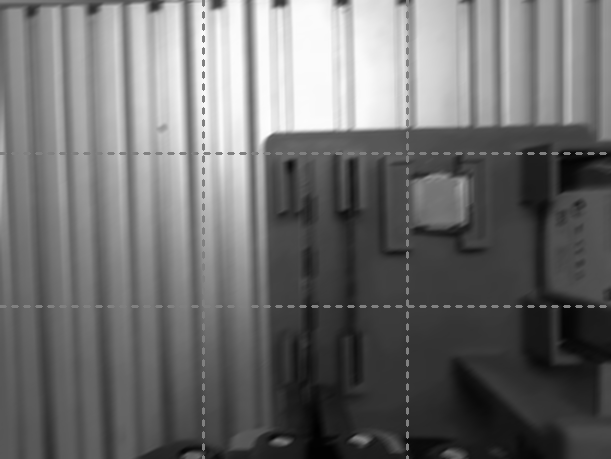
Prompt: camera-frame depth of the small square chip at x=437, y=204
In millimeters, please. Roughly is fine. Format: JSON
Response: {"estimate_mm": 335}

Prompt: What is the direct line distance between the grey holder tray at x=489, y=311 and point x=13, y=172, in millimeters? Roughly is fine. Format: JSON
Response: {"estimate_mm": 315}

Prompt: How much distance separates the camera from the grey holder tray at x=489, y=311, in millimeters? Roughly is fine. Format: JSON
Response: {"estimate_mm": 348}

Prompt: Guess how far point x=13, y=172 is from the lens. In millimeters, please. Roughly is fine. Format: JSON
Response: {"estimate_mm": 334}

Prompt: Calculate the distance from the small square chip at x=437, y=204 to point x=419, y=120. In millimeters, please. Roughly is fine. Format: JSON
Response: {"estimate_mm": 55}

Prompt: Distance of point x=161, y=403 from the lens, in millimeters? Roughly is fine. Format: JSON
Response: {"estimate_mm": 345}

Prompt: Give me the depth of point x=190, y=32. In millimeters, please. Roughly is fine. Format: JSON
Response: {"estimate_mm": 337}

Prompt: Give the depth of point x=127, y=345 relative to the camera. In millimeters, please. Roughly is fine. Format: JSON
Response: {"estimate_mm": 342}

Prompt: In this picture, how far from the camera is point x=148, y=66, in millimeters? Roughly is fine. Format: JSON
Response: {"estimate_mm": 336}

